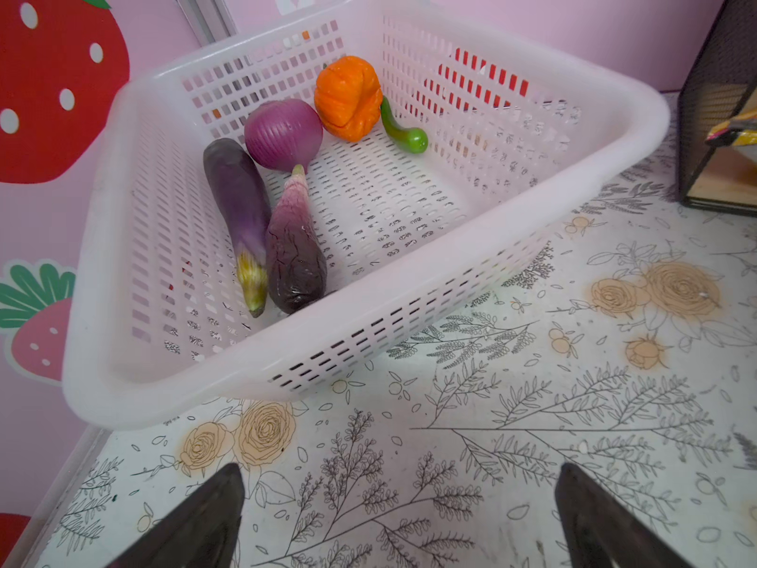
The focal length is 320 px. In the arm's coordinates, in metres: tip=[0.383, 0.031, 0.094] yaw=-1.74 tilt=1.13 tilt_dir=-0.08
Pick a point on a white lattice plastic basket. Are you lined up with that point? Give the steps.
White lattice plastic basket: pixel (429, 226)
Where the gripper would land, going straight down: (429, 514)
Gap right in the picture ~ 0.013 m
Gap up in the picture ~ 0.189 m
Picture right, in the arm's axes = (cos(yaw), sin(yaw)) = (cos(-1.74), sin(-1.74)) = (-0.168, -0.986)
Picture up, in the arm's axes = (-sin(yaw), cos(yaw)) = (0.986, -0.168)
Move = gap right * picture right + gap up * picture up = 0.013 * (-0.168, -0.986) + 0.189 * (0.986, -0.168) = (0.184, -0.045) m
Target = tip + move = (0.383, 0.031) + (0.184, -0.045) = (0.567, -0.014) m
Distance to move = sqrt(0.184**2 + (-0.045)**2) = 0.189 m
Lined up (within 0.02 m)? 0.189 >= 0.02, so no
